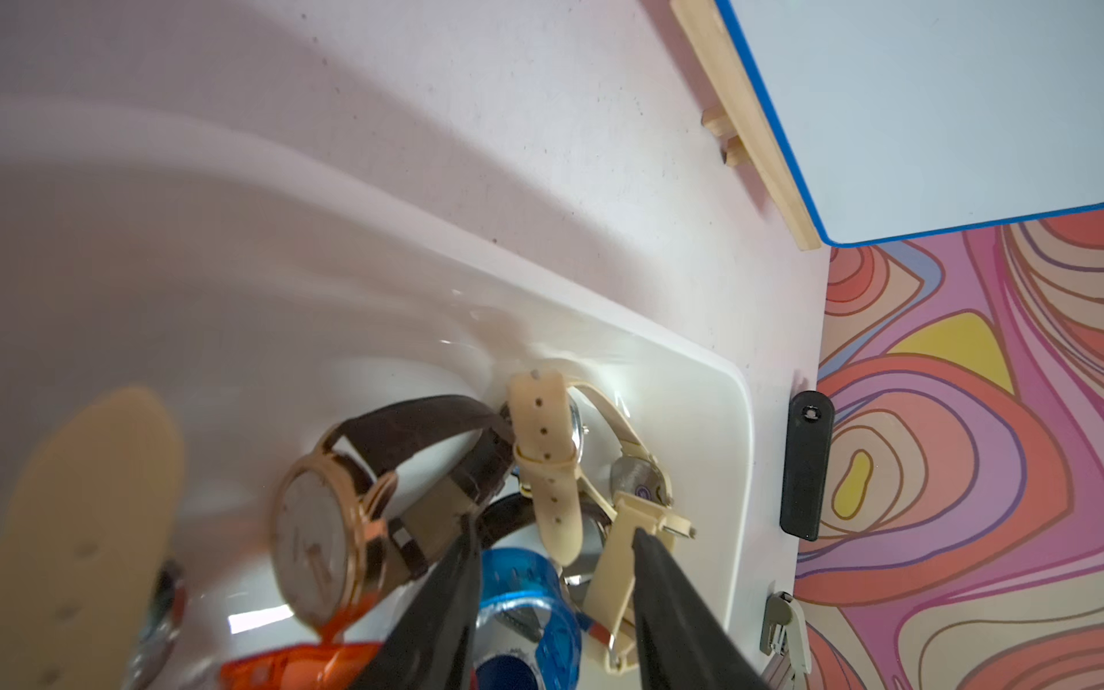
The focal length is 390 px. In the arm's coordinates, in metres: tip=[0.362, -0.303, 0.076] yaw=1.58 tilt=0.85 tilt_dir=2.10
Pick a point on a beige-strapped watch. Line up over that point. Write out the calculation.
Beige-strapped watch: at (544, 455)
Where the gripper would land: (443, 485)
Offset right in the image: about 0.005 m
Offset up in the image: about 0.021 m
Image right, in the arm's axes = (cos(yaw), sin(yaw)) = (cos(1.58), sin(1.58)) = (-0.009, 1.000)
Image up, in the arm's axes = (-sin(yaw), cos(yaw)) = (-1.000, -0.009)
Move = offset right * image right + offset up * image up = 0.005 * (-0.009, 1.000) + 0.021 * (-1.000, -0.009) = (-0.021, 0.005) m
Target = tip + move = (0.362, -0.303) + (-0.021, 0.005) = (0.341, -0.298) m
Distance to move = sqrt((-0.021)^2 + 0.005^2) = 0.022 m
Lined up already (within 0.02 m)? 0.022 >= 0.02, so no
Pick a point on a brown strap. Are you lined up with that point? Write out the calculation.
Brown strap: at (417, 425)
Where the gripper would land: (443, 485)
Offset right in the image: about -0.018 m
Offset up in the image: about 0.028 m
Image right, in the arm's axes = (cos(yaw), sin(yaw)) = (cos(1.58), sin(1.58)) = (-0.009, 1.000)
Image up, in the arm's axes = (-sin(yaw), cos(yaw)) = (-1.000, -0.009)
Move = offset right * image right + offset up * image up = -0.018 * (-0.009, 1.000) + 0.028 * (-1.000, -0.009) = (-0.028, -0.018) m
Target = tip + move = (0.362, -0.303) + (-0.028, -0.018) = (0.334, -0.321) m
Distance to move = sqrt((-0.028)^2 + (-0.018)^2) = 0.033 m
Lined up (within 0.02 m)? 0.033 >= 0.02, so no
